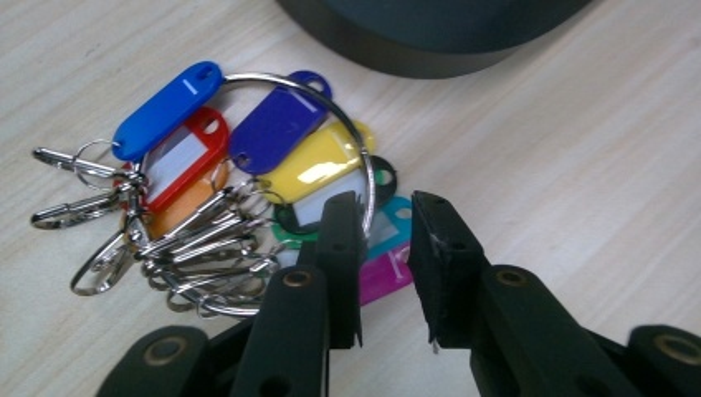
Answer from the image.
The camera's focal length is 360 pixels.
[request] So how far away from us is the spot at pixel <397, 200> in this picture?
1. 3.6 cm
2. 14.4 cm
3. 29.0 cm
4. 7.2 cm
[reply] 2
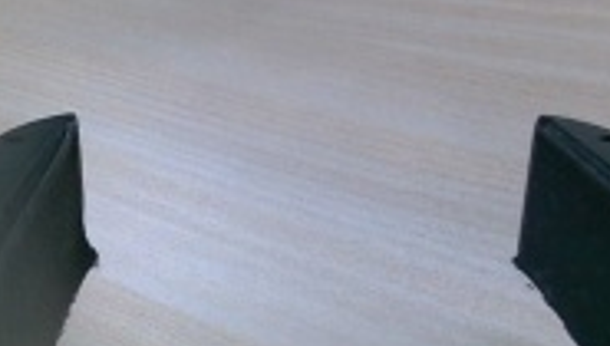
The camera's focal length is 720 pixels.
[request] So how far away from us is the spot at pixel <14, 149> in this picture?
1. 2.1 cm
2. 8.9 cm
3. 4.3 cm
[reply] 2
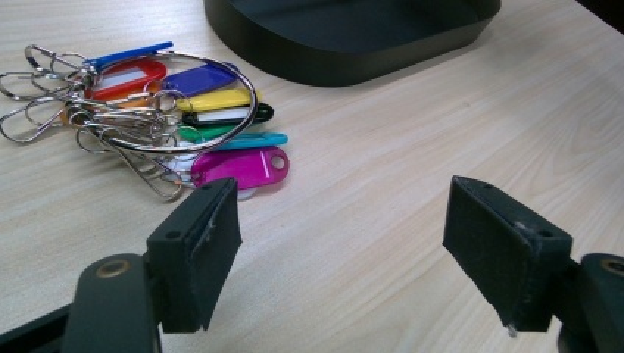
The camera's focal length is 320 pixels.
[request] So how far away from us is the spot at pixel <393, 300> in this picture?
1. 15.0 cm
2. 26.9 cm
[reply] 1
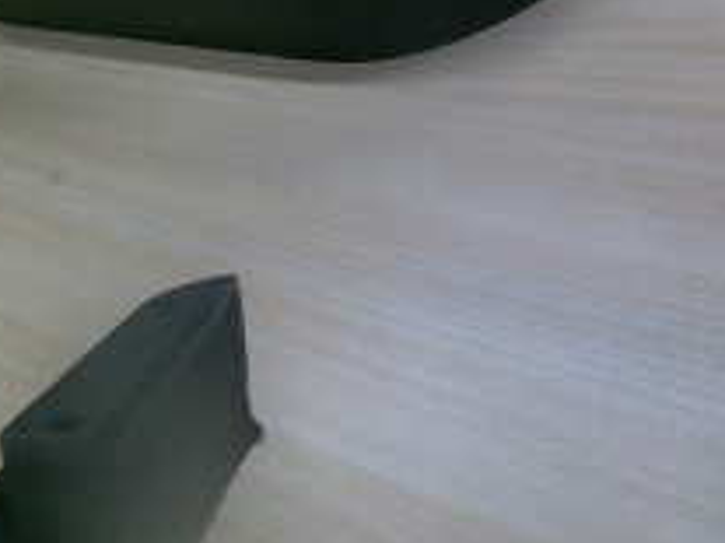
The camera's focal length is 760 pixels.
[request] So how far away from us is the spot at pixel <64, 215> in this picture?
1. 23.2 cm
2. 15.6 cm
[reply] 1
